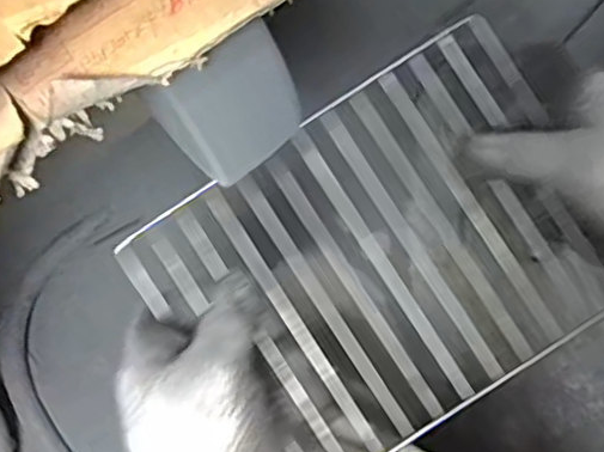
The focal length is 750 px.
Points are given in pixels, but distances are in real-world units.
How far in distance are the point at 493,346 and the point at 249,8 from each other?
24.1 cm

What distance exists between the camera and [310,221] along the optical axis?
0.430 meters

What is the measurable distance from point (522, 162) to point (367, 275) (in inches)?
4.18

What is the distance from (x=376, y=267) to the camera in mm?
428

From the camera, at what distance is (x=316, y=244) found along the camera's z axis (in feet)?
1.411

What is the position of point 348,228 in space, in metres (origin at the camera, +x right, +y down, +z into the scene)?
(0.027, 0.002, 0.429)

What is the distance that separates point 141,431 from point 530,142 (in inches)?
9.55

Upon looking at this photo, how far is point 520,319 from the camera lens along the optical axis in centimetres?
42.5

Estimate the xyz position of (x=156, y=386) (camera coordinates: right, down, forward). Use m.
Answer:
(-0.073, 0.080, 0.376)

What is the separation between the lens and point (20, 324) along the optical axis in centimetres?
94.4

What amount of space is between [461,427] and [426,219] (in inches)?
21.70

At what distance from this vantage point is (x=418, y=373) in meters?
0.426

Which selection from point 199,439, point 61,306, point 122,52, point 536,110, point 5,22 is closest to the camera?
point 5,22

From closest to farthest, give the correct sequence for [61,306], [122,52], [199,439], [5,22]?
[5,22] → [122,52] → [199,439] → [61,306]

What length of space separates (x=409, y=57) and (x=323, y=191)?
0.092m

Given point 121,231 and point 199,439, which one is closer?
point 199,439

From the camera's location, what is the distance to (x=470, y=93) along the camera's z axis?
0.428 m

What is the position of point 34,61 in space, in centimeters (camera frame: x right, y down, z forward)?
(-9.2, -5.6, 25.8)

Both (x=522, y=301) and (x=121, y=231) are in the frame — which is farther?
(x=121, y=231)

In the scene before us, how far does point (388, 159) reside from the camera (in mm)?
428

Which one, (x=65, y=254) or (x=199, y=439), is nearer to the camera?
(x=199, y=439)

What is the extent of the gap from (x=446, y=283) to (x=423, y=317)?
2.3 centimetres

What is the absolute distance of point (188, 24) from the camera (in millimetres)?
280
